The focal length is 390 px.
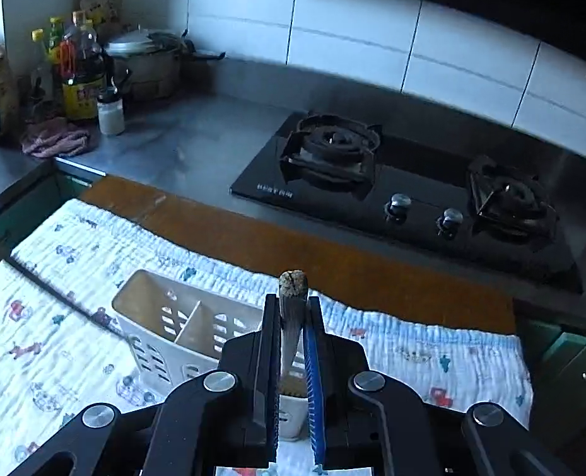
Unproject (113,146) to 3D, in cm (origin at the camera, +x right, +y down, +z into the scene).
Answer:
(-41.4, -20.6, 81.3)

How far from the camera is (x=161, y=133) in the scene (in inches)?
34.57

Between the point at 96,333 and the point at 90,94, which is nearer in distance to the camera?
the point at 96,333

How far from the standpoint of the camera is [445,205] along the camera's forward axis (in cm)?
79.5

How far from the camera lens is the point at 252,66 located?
1.030 metres

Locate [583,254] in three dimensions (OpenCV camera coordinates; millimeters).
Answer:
(680, 52, 723)

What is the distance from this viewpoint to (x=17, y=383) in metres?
0.362

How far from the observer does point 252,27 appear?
0.980 meters

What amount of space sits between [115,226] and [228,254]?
0.661 ft

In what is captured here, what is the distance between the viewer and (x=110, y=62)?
89.8cm

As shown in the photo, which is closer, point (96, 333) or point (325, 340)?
point (325, 340)

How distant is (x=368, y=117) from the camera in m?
1.020

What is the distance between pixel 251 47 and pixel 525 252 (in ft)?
2.935

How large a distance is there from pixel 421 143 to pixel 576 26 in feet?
1.804

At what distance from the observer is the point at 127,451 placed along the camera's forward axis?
6.6cm

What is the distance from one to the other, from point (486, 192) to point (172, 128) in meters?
0.760

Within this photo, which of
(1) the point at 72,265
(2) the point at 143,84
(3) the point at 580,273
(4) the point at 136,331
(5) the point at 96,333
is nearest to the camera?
(4) the point at 136,331
